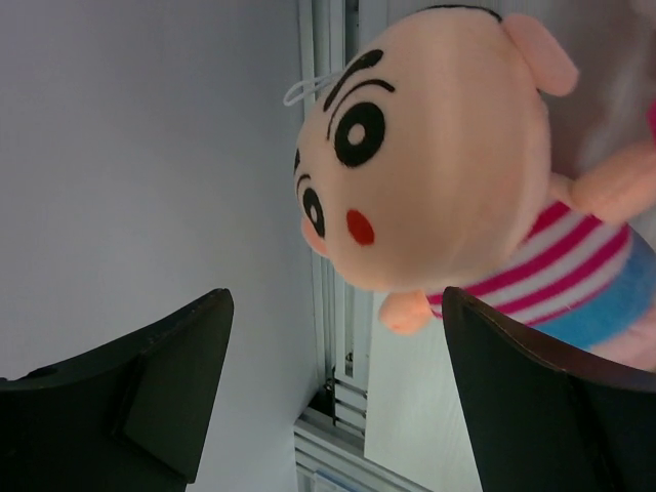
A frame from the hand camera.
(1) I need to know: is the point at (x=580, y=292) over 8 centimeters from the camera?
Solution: yes
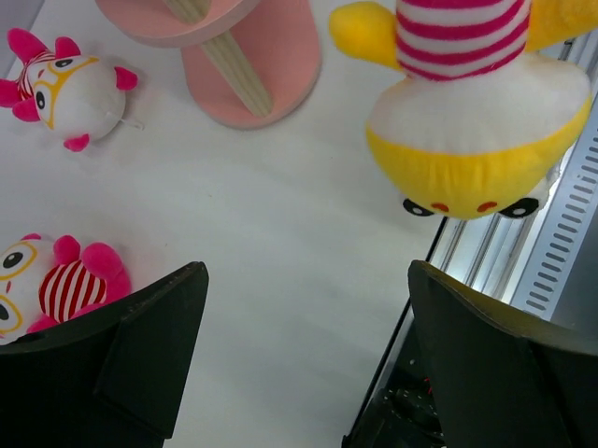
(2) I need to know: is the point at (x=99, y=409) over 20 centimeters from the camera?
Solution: no
